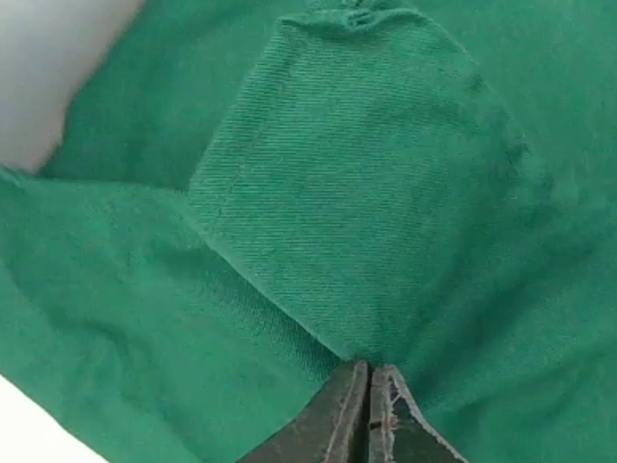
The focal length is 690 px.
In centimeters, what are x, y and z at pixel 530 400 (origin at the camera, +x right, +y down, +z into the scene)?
(8.0, 6.1, 23.7)

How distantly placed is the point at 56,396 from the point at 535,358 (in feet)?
0.617

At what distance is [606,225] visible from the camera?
0.230m

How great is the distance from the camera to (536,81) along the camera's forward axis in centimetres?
25.4

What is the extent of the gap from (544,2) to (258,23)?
0.109m

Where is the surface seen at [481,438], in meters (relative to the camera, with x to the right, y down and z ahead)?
(0.063, 0.076, 0.241)

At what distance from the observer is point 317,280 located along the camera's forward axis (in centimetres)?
17.1

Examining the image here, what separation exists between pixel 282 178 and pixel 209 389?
0.128 meters

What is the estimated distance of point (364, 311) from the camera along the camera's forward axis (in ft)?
0.570

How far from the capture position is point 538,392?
0.776ft

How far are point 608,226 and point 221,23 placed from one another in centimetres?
16.8

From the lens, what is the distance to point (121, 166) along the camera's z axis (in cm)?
29.3

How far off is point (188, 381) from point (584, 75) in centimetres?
19.0

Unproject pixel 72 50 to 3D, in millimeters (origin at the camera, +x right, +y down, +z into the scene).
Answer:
(-89, -69, 285)

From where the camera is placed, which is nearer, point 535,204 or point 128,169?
point 535,204

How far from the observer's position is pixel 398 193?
178 millimetres

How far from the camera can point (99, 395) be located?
28.0 cm

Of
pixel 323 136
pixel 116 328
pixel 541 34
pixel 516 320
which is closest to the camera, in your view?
pixel 323 136

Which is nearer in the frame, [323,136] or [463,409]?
[323,136]

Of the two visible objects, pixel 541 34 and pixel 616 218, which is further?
pixel 541 34

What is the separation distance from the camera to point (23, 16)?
25.7 cm

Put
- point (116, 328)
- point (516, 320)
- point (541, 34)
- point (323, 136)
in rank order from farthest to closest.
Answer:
1. point (116, 328)
2. point (541, 34)
3. point (516, 320)
4. point (323, 136)

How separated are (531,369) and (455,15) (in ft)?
0.448
